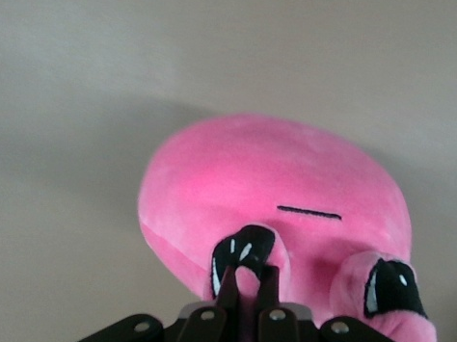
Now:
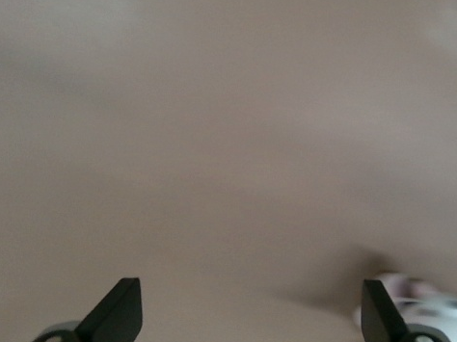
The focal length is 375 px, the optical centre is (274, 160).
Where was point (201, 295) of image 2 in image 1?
out of view
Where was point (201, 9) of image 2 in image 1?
[257, 58]
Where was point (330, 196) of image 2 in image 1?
[435, 232]
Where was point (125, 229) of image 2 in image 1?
hidden
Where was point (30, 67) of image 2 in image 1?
[89, 161]
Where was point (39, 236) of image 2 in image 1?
hidden
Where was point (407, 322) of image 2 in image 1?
on the gripper
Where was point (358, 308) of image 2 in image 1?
out of view
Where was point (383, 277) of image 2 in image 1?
out of view
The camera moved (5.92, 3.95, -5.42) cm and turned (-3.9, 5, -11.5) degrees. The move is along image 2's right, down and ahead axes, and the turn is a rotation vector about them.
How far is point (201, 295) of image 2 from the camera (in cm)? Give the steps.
In image 1: out of view, so can't triangulate
Estimated depth ≈ 53.8 cm
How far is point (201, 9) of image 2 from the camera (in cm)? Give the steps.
In image 1: (257, 58)
Lens distortion: small
Without the rotation = (257, 58) rotated by (3.9, -5, 11.5) degrees = (247, 25)
Shift in x = 247 - 201 = 46 px
Pixels from centre = 247 - 274 = -27 px
Depth = (focal length · move right - pixels from centre · move ahead) / shift = (375 · 5.92 - (-27) · (-5.42)) / 46 = (2220 - 146.34) / 46 = 2073.66 / 46 = 45.1 cm
